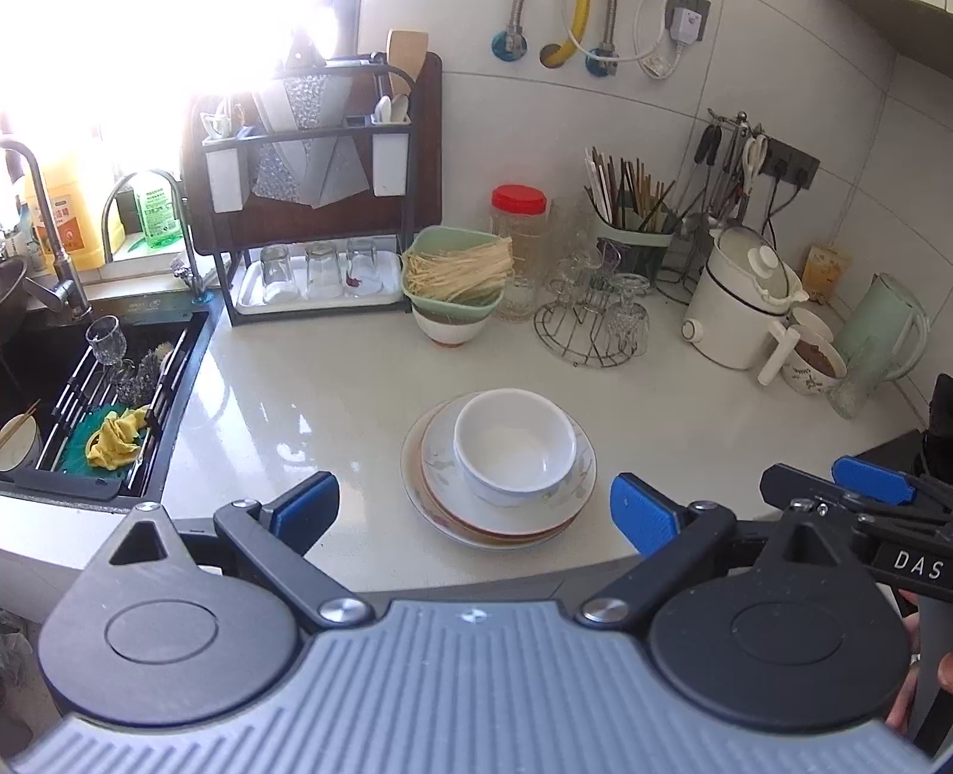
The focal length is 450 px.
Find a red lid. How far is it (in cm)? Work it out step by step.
Location: (517, 200)
Endpoints: (492, 196), (546, 202)
Size in pixels = √((546 - 492)² + (202 - 196)²) = 54 px
Real size ≈ 8.9 cm
Distance = focal length × real size / size in pixels = 450 × 8.9 / 54 = 74.2 cm
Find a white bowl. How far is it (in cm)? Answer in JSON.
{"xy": [514, 442], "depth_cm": 47.8}
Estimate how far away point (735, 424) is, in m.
0.59
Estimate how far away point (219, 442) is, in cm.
47.4
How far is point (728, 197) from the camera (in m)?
0.69
